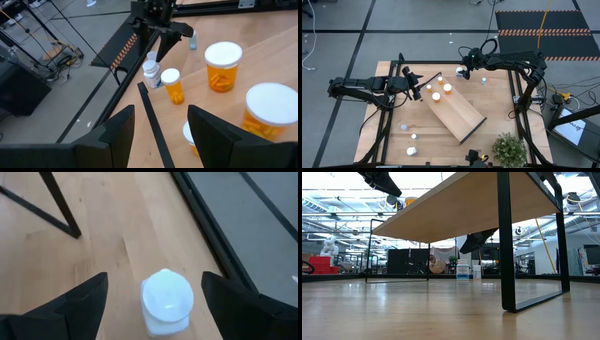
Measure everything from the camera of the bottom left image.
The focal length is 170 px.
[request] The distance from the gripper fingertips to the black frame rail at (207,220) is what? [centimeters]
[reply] 17.6 cm
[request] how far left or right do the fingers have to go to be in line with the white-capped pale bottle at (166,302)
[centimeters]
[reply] 1.1 cm right
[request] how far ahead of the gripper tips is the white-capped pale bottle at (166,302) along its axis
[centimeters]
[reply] 1.1 cm
